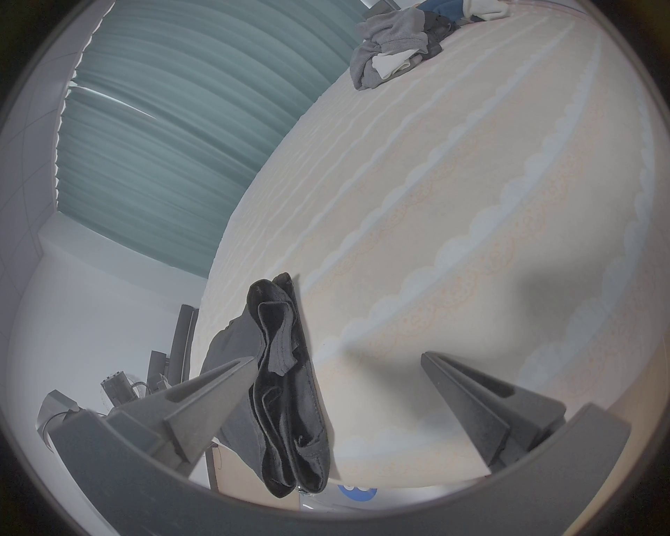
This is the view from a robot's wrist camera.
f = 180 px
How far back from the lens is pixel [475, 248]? About 3.4 inches.
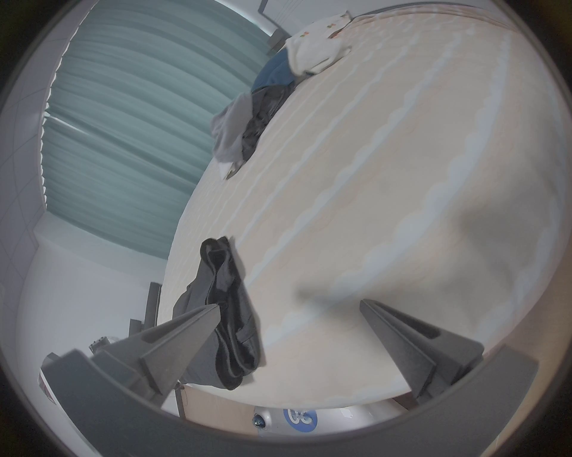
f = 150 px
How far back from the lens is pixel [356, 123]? About 5.6 inches.
